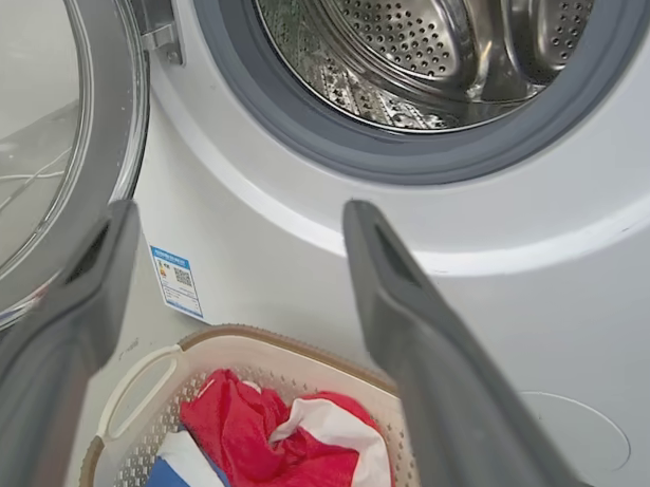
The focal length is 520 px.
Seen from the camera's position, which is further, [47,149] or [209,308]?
[209,308]

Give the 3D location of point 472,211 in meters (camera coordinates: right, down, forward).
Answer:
(0.118, -0.028, 0.452)

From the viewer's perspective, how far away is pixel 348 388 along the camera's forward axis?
1.760 ft

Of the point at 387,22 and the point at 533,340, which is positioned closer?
the point at 533,340

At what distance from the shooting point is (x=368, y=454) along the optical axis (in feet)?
1.715

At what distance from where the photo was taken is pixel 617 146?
0.378m

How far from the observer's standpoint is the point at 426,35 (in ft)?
2.484

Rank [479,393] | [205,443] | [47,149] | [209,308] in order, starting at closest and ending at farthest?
[479,393] → [47,149] → [205,443] → [209,308]

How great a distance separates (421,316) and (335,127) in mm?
421

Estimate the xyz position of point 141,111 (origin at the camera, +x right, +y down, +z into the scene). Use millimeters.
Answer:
(-177, -128, 472)

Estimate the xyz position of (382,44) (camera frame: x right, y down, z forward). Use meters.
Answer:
(0.086, -0.304, 0.789)

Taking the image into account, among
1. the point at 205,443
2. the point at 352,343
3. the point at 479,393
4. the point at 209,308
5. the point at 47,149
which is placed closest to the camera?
the point at 479,393

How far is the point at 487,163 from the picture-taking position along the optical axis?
42.3 cm

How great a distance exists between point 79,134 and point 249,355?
0.289 m

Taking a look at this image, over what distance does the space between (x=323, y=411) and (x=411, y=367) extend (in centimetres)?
47.6

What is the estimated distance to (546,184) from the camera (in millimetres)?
414

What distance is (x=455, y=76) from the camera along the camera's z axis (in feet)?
2.559

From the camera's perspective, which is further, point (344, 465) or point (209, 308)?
point (209, 308)

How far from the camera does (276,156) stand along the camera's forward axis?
51.0 cm

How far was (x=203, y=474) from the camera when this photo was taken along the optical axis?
17.93 inches

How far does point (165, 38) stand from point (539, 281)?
0.390 meters

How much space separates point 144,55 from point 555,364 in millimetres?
459

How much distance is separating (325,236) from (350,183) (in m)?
0.067
